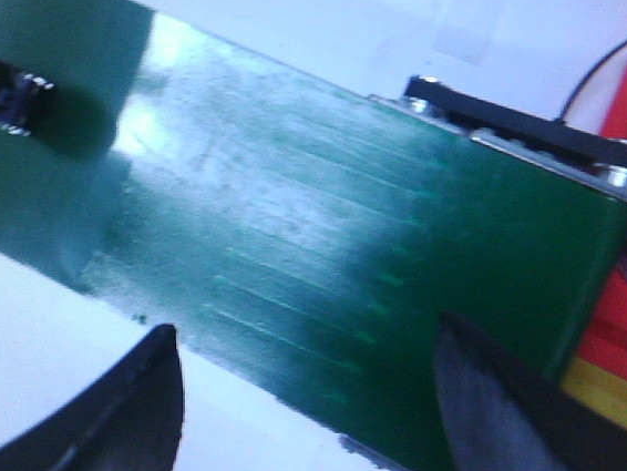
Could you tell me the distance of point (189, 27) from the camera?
26.6 cm

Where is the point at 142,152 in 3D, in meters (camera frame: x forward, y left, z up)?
(0.267, 0.085, 0.041)

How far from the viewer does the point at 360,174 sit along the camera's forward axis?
25.5 centimetres

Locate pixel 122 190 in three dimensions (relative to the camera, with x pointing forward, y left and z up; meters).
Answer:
(0.268, 0.094, 0.022)

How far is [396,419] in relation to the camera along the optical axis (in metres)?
0.252

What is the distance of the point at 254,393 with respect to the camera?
332 mm

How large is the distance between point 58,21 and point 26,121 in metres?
0.055

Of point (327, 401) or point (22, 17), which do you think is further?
point (22, 17)

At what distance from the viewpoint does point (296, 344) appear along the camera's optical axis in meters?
0.257

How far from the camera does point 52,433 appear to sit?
0.248ft

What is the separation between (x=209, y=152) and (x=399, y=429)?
156 mm

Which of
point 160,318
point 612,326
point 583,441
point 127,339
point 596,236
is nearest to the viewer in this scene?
point 583,441

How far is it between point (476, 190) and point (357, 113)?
0.065 m

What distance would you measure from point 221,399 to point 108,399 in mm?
262

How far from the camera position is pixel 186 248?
0.264 metres

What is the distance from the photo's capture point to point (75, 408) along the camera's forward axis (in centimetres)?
8.3

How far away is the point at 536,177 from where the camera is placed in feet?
0.806

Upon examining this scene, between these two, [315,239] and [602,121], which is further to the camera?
[602,121]

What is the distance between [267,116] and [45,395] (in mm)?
230

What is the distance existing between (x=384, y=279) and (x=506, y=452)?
0.171 m

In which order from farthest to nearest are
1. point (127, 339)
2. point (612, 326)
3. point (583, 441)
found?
point (127, 339)
point (612, 326)
point (583, 441)

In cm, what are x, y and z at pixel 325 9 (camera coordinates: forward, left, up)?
(33.2, -0.7, 13.9)
